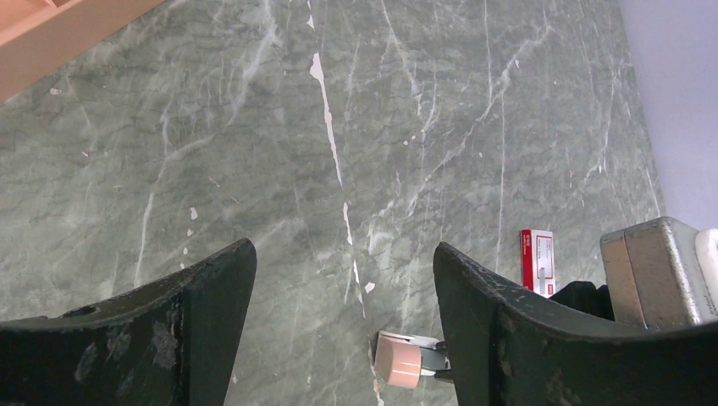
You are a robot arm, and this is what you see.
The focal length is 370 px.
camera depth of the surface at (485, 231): 34.1 cm.
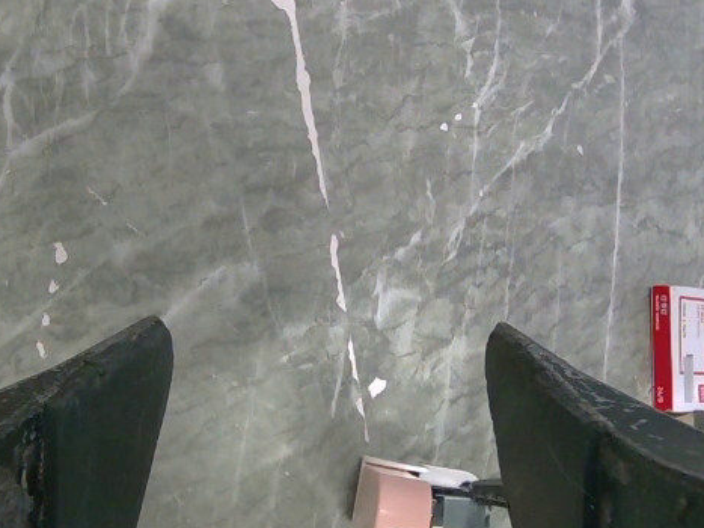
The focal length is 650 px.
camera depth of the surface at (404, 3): 29.5 cm.
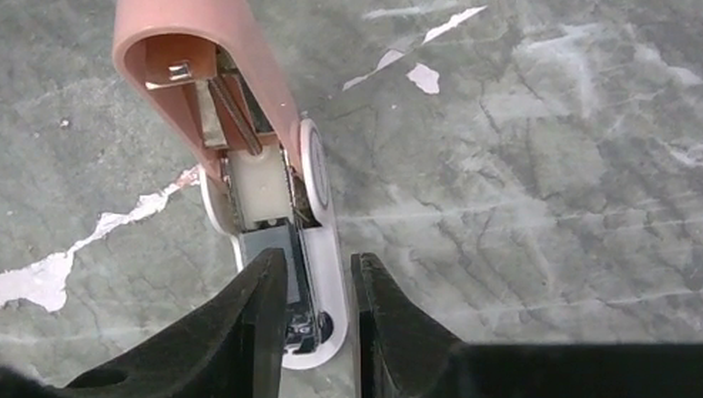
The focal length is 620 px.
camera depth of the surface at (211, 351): 8.4 cm.
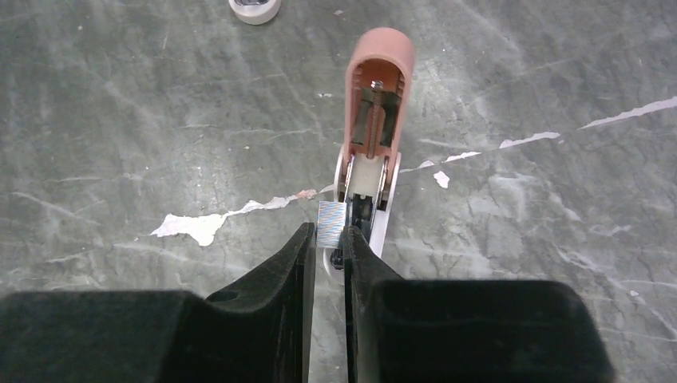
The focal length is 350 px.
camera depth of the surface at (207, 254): 17.7 cm.
